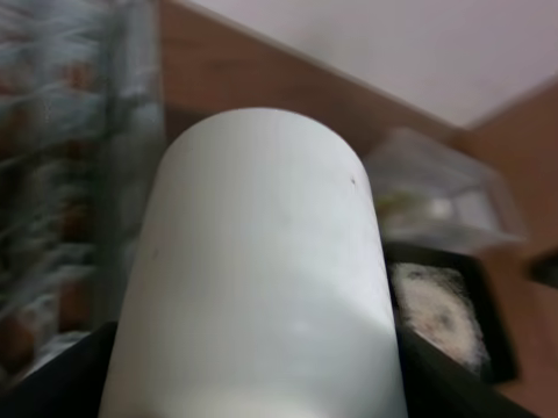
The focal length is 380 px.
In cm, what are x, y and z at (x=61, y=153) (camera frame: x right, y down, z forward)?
(-16.5, -4.2, 27.6)

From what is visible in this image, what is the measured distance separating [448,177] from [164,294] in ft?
2.143

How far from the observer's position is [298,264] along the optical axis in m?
0.075

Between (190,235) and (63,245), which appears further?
(63,245)

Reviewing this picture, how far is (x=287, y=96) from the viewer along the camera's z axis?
0.539 metres

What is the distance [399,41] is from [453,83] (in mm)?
221

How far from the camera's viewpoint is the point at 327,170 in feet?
0.309

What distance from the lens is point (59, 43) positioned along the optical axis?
311 mm

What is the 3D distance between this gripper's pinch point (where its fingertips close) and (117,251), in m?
0.183

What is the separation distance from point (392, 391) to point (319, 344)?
0.021m

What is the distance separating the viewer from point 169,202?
0.088 m

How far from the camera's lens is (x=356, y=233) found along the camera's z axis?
3.50 inches

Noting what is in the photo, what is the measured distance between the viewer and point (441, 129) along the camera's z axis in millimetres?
899

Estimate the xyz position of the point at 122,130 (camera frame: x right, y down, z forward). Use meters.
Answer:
(-0.115, -0.058, 0.272)

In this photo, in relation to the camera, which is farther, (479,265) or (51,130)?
(479,265)

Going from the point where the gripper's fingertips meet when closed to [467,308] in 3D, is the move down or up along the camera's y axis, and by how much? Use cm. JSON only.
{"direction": "down", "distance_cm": 12.6}

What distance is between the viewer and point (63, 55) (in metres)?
0.310

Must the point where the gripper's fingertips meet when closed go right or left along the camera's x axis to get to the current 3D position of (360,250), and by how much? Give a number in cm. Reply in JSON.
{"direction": "right", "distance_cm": 2.4}

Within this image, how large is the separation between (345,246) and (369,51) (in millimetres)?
647

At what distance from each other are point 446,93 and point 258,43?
19.01 inches

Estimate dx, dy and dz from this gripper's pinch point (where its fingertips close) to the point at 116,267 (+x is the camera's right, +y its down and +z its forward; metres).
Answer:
(-0.102, 0.005, 0.150)

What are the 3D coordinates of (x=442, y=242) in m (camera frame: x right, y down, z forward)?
(0.243, 0.050, 0.576)

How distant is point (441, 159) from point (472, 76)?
1.051 feet

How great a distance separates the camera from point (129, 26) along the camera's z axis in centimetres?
29.0

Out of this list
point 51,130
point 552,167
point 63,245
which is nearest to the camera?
point 63,245

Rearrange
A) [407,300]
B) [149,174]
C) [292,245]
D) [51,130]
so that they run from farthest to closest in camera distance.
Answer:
[407,300], [51,130], [149,174], [292,245]

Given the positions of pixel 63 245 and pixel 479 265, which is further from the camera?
pixel 479 265
